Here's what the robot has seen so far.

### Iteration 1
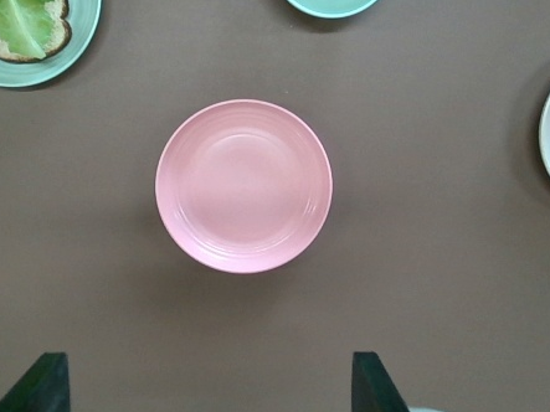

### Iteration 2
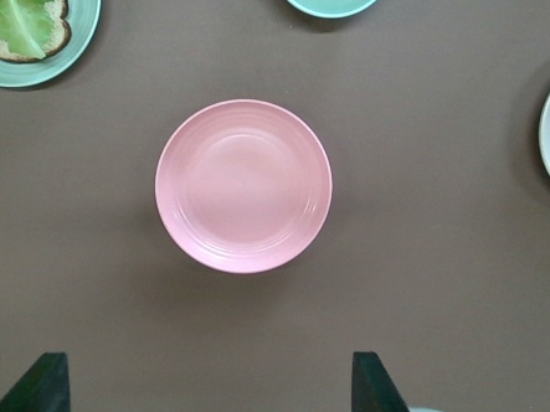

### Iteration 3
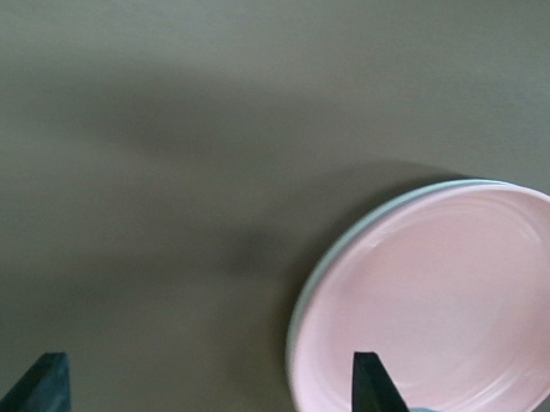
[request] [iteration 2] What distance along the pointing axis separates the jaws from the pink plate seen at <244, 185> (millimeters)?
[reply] 402 millimetres
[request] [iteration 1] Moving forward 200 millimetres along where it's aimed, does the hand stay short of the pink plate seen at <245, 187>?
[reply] yes
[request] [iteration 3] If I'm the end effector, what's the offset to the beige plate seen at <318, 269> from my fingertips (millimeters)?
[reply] right: 53 millimetres, up: 3 millimetres, forward: 108 millimetres
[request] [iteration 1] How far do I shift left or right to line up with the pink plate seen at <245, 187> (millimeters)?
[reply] right: 13 millimetres
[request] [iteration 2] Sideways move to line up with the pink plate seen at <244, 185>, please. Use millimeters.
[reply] right: 11 millimetres
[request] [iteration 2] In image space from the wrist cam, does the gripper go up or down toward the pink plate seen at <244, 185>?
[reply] up
